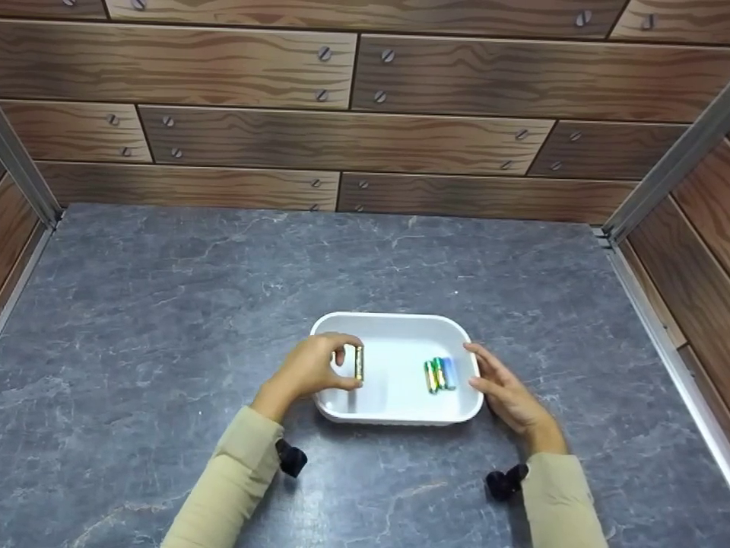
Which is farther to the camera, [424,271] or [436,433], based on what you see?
[424,271]

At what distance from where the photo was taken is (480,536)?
0.567 metres

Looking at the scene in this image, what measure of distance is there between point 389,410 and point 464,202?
1.521ft

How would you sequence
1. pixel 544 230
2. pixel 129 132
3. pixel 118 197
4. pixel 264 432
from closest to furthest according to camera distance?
1. pixel 264 432
2. pixel 129 132
3. pixel 118 197
4. pixel 544 230

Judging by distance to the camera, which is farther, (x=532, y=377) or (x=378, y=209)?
(x=378, y=209)

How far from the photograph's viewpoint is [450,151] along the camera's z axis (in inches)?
30.60

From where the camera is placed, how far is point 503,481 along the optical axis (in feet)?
1.897

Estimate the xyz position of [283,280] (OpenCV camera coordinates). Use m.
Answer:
(-0.149, 0.011, 0.747)

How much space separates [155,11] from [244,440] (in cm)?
57.1

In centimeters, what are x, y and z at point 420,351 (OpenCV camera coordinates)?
(8.7, 12.4, 68.8)

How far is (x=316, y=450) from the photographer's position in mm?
588

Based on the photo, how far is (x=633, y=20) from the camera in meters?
0.628

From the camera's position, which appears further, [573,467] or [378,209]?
[378,209]

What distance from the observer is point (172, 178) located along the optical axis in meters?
0.764

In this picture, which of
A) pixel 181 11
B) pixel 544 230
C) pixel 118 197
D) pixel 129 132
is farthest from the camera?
pixel 544 230

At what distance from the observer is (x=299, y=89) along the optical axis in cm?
64.2

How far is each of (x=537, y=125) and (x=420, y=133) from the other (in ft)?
0.639

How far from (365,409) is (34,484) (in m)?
0.466

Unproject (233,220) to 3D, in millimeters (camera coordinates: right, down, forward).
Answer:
(-266, -109, 811)

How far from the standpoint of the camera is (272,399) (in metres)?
0.481

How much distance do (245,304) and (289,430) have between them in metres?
0.228

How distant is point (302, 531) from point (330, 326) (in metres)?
0.279

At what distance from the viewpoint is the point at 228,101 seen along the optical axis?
645 mm
